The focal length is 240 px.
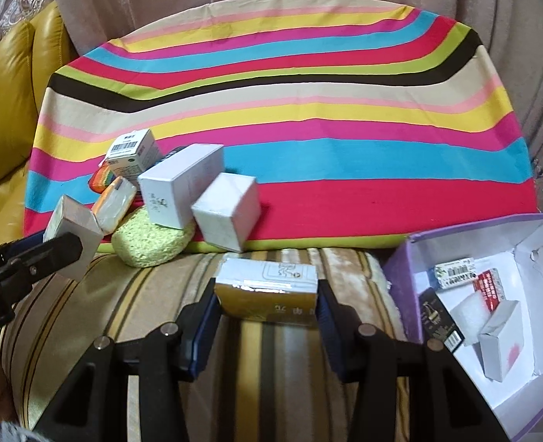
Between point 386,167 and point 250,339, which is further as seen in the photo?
point 386,167

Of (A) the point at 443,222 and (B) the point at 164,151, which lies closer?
(A) the point at 443,222

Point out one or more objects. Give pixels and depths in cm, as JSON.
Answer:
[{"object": "gold-and-white box", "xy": [268, 290], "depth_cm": 9.7}]

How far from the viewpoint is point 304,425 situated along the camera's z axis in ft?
0.248

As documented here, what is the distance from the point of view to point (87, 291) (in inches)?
5.23

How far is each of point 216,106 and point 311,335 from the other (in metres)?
0.340

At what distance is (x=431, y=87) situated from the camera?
1.033 feet

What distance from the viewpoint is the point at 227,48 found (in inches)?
18.13

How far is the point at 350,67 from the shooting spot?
383mm

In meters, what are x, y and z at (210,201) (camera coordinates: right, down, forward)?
(-0.043, -0.014, 0.165)

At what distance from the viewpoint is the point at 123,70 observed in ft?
1.318

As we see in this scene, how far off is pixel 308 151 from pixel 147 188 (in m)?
0.169

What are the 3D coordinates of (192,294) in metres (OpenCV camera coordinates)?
(-0.049, 0.045, 0.137)

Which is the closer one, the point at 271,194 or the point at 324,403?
the point at 324,403

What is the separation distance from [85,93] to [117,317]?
472 mm

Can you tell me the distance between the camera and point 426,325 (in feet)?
0.636

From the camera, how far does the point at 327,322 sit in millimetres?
88

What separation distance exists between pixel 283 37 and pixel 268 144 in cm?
39.4
